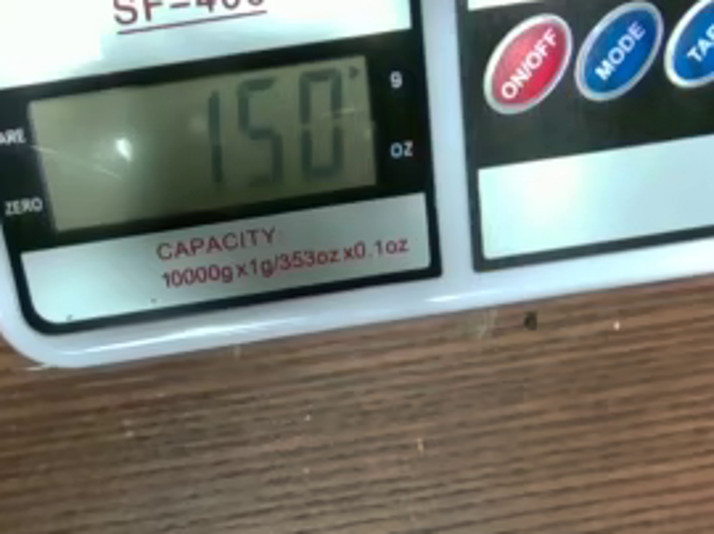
i want the digital scale at (337, 107) where the display at (197, 146) is. how far left/right, up/down and forward/back in camera terms? Report lengths in cm. Positive means right and up and forward. Return JSON.

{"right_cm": -2.1, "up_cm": -0.6, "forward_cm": 0.1}

Check this for me: is the display wider than 4.9 cm? Return JSON.

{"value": false}

